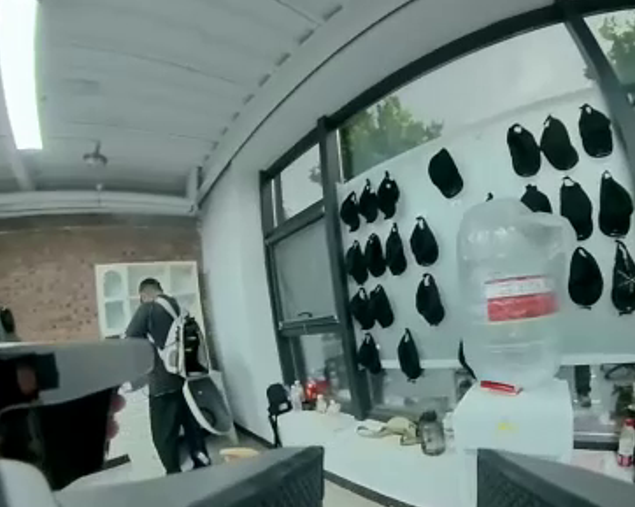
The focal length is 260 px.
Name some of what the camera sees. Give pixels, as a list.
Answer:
- ceiling strip light [20,67]

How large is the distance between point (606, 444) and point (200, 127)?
3467 mm

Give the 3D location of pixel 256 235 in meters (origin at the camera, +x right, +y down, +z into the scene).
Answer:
(-0.545, -0.163, 2.543)

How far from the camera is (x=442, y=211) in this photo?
1.283 m

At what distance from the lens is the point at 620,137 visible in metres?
0.617

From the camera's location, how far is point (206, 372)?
1698mm

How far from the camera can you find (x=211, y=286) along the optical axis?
3029 millimetres

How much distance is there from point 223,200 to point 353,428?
7.766 ft

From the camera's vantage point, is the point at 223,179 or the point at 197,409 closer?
the point at 197,409

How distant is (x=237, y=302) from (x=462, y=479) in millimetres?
2249

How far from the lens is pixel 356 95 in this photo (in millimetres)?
1820

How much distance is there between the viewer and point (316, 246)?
202.8 centimetres

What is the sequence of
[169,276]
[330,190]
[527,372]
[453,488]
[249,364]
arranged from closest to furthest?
[527,372] → [453,488] → [330,190] → [249,364] → [169,276]

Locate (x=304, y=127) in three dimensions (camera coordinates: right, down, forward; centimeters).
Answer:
(-13.7, -99.2, 216.1)

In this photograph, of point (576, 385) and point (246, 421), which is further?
point (246, 421)

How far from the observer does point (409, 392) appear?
1.376 m

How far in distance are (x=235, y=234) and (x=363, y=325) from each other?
4.749ft

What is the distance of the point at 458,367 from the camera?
1130mm
